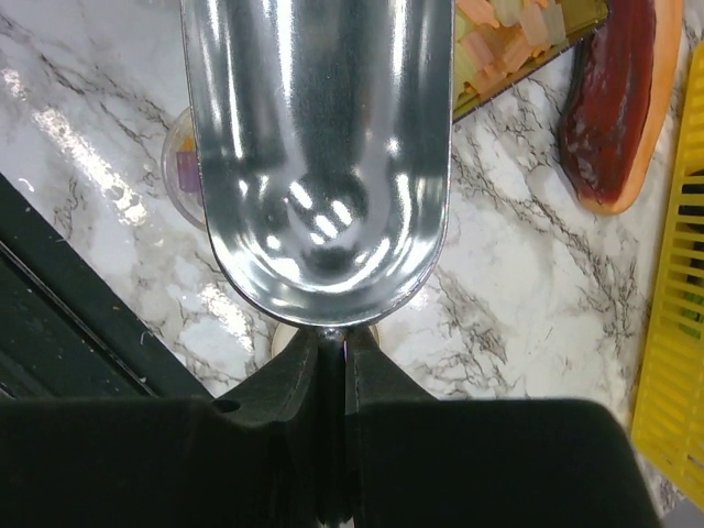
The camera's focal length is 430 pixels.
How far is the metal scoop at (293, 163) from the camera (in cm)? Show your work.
Physical size ≈ 7.0 cm
Endpoints: (200, 163), (448, 163)
Apparent size = 448 - 200 = 248 px
Depth = focal length · physical size / apparent size = 430 · 7.0 / 248 = 12.1 cm
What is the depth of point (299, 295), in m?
0.123
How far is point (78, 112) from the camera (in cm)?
27.3
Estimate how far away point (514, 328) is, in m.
0.381
